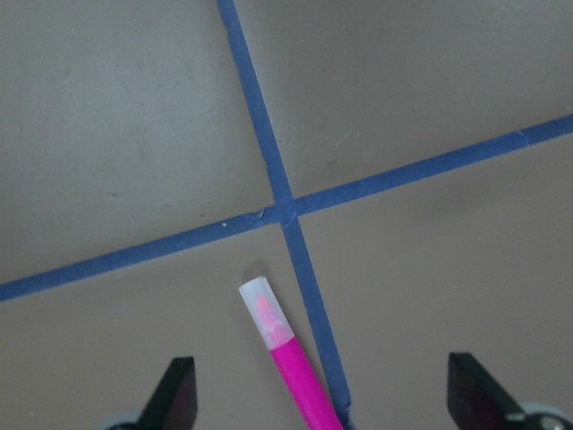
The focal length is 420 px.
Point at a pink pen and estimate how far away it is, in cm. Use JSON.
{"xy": [299, 376], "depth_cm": 20.6}
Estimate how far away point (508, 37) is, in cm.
23.9
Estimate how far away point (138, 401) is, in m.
0.223
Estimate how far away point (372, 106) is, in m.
0.238
